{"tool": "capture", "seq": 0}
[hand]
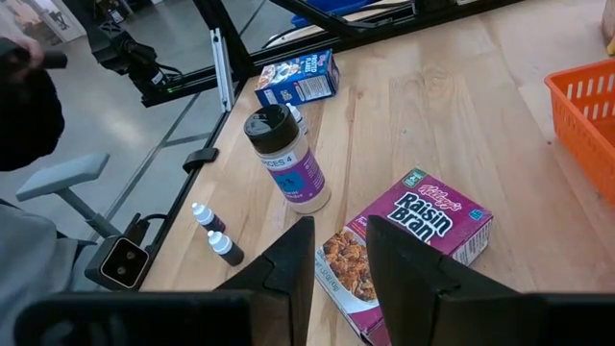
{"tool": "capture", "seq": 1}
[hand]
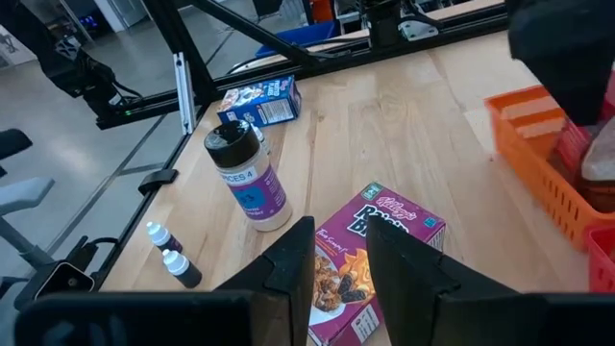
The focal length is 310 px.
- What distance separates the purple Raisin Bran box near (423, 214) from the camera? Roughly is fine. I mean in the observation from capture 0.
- 228 mm
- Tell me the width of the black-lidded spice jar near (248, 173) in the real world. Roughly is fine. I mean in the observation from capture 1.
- 43 mm
